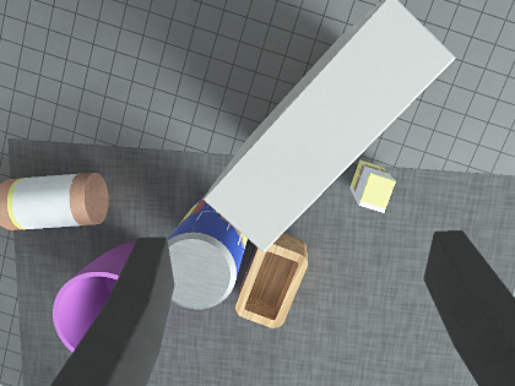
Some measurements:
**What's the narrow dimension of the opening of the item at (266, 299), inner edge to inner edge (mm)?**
34 mm

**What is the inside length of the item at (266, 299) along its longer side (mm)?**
67 mm

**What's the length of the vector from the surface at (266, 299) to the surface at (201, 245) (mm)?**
161 mm

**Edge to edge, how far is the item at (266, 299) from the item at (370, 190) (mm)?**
75 mm

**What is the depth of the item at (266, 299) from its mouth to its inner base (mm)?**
31 mm

